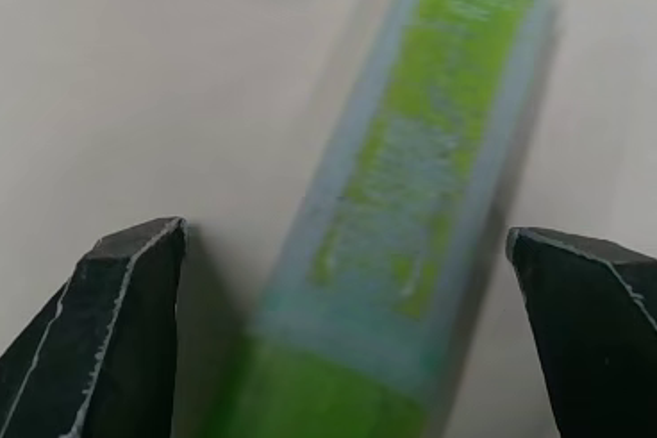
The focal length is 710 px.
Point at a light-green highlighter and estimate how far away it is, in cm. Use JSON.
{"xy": [422, 149], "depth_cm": 11.0}
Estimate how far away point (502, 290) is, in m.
0.114
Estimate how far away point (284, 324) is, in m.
0.097
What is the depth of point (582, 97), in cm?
13.3
